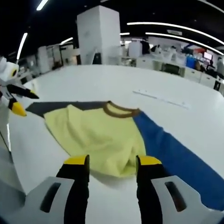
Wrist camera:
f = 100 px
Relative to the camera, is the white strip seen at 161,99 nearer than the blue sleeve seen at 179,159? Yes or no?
No.

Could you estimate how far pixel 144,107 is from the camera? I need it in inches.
It's roughly 14.1 inches from the lens.

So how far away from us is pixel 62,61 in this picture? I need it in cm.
It's roughly 521.4 centimetres from the lens.

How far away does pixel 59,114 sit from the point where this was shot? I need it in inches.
Pixel 59,114 sits about 12.5 inches away.

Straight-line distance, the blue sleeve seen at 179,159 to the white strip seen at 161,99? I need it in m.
It's about 0.293 metres.

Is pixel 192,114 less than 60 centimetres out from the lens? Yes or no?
Yes.

